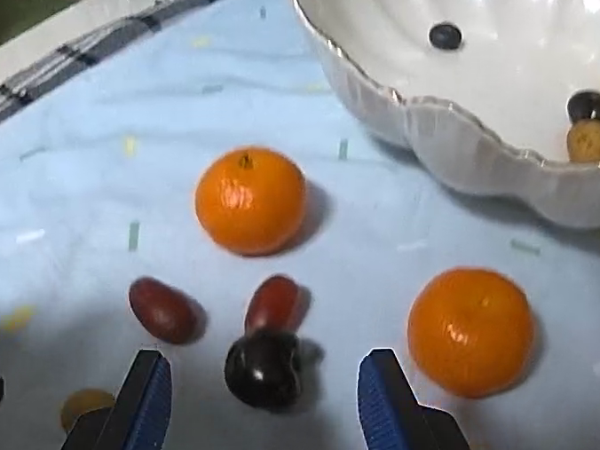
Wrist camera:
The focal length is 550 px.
- Is the small dark fruit at (264, 364) small enough across to fit a 4 centimeters opening? Answer yes or no.
- yes
- Depth check: which is nearer the camera, the small dark fruit at (264, 364) or the white scalloped bowl? Tell me briefly.
- The small dark fruit.
